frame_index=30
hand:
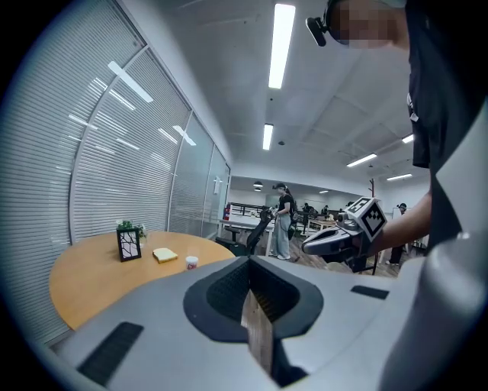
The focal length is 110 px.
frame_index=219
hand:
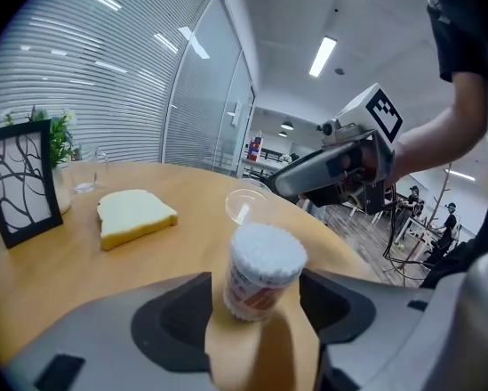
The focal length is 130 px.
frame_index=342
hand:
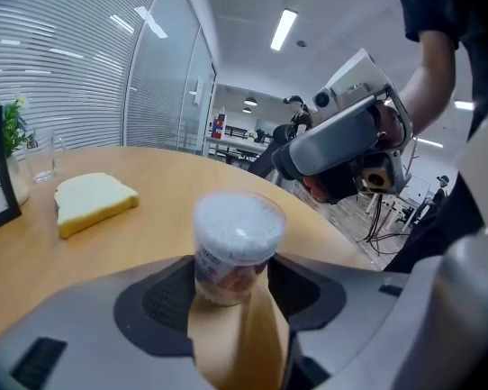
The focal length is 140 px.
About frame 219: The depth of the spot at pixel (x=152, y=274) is 0.11 meters.
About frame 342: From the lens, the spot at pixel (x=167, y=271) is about 0.06 meters away.
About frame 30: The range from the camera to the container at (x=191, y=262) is 0.43 meters.
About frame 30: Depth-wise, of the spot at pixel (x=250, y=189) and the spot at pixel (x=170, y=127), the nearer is the spot at pixel (x=170, y=127).
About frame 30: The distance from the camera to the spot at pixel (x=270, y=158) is 4.22 meters.
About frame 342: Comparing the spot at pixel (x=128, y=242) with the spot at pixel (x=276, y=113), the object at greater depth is the spot at pixel (x=276, y=113).
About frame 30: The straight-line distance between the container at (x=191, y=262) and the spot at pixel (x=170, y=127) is 1.55 meters.
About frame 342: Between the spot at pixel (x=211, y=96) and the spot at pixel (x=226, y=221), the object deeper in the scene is the spot at pixel (x=211, y=96).
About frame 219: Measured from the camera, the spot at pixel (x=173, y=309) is 0.05 meters away.
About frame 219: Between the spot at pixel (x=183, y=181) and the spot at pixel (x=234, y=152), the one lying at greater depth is the spot at pixel (x=234, y=152).
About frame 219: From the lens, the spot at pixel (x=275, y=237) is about 0.10 meters away.
